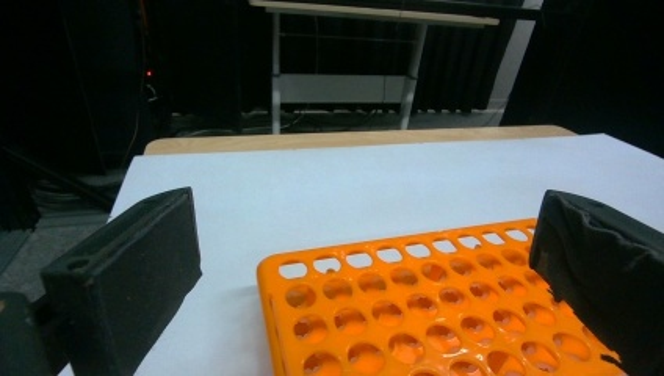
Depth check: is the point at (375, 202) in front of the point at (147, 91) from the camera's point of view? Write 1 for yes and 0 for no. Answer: 1
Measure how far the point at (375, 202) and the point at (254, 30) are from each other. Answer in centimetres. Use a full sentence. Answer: From the point at (375, 202) to the point at (254, 30) it is 191.7 cm.
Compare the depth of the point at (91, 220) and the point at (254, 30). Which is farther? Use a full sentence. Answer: Depth comparison of the point at (91, 220) and the point at (254, 30): the farther is the point at (254, 30).
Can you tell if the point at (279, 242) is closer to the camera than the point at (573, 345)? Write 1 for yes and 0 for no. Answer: 0
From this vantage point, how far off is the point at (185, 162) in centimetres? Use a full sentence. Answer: Relative to the camera, the point at (185, 162) sits at a depth of 41.1 cm.
